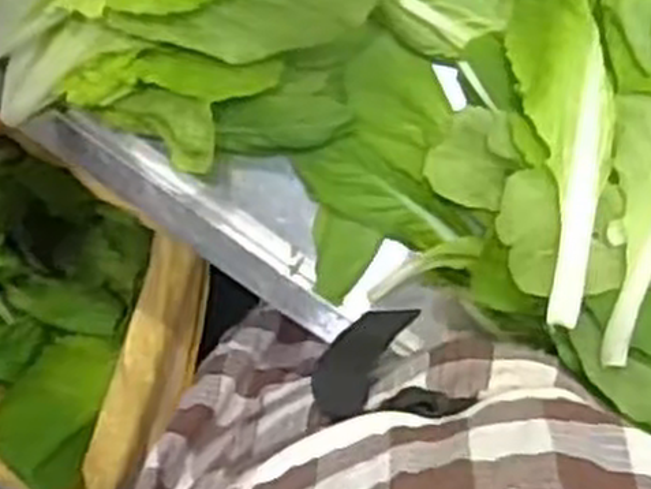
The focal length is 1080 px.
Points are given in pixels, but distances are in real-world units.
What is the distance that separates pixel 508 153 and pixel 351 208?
0.357 ft

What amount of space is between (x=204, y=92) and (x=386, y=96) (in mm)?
93

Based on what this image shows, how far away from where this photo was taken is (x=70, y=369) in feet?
2.824

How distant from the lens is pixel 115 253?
922mm

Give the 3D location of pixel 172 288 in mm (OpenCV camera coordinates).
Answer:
(-110, 33, 831)

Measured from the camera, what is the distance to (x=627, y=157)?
484 millimetres

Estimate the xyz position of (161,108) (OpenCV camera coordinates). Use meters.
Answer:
(-0.079, -0.068, 0.560)

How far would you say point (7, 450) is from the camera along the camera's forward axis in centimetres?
83.9

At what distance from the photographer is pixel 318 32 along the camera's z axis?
1.693 ft

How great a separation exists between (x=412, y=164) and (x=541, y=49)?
9.3 centimetres

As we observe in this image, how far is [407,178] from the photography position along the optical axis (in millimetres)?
568

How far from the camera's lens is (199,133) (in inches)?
21.53

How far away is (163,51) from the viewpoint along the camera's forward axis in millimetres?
551

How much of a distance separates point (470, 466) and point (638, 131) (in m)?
0.195

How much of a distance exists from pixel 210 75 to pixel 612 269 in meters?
0.218

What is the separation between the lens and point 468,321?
599mm

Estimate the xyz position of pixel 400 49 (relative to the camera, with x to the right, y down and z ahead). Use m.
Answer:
(0.041, -0.102, 0.571)

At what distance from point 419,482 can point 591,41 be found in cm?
23.1
